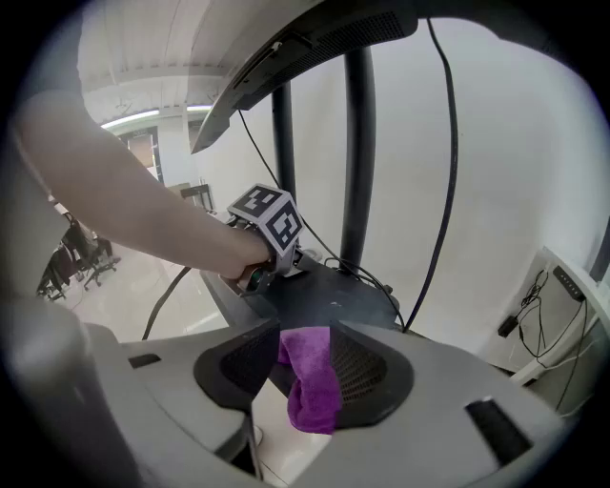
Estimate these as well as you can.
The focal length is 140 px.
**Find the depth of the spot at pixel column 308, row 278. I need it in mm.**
About 301 mm.

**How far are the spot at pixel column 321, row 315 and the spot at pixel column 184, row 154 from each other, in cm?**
About 374.8 cm.

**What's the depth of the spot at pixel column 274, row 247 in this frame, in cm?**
About 19.8 cm.

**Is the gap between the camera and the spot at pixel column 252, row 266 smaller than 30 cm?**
Yep.

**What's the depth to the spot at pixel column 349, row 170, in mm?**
About 229 mm.

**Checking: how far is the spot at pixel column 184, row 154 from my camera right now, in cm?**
About 214.8 cm.

